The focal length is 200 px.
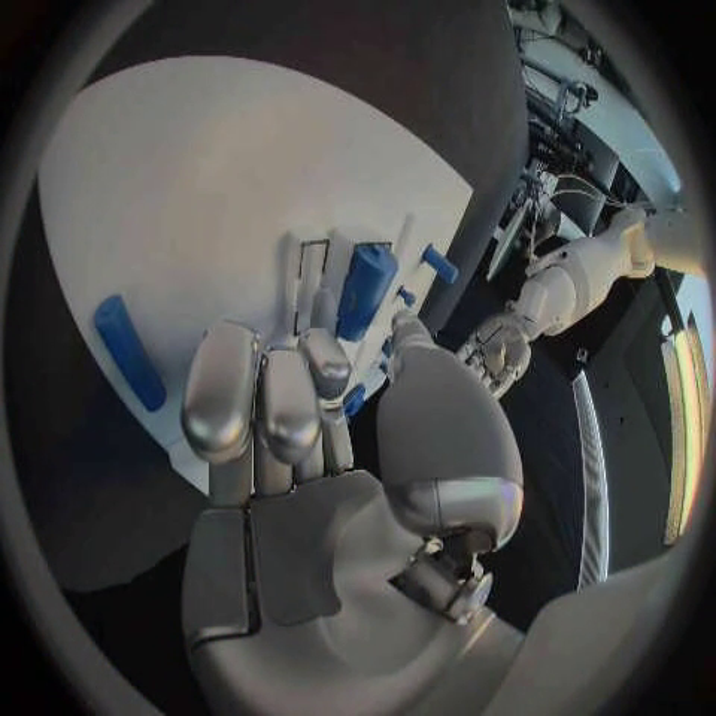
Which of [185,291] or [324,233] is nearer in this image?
[185,291]

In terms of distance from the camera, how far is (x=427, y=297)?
1.135 ft

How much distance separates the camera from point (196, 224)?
2.46 inches

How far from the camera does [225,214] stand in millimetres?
70

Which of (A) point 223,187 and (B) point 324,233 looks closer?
(A) point 223,187

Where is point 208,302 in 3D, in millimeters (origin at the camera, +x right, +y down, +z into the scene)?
(-74, -23, 86)

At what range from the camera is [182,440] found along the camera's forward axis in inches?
4.33

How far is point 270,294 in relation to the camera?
0.114 metres

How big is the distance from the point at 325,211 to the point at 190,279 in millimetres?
80

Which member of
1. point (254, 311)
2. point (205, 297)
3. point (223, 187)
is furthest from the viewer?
point (254, 311)

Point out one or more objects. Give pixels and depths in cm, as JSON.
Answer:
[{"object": "blue cylinder", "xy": [364, 291], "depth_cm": 13.1}]

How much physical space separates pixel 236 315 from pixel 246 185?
0.058 meters

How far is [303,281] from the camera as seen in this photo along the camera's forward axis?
115 mm

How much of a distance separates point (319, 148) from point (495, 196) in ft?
1.493

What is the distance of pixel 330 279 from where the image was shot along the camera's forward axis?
0.127 m

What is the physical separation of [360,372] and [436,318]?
0.345 metres

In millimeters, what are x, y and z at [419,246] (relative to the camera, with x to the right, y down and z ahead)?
(76, -100, 208)

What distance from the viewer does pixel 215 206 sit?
65 millimetres
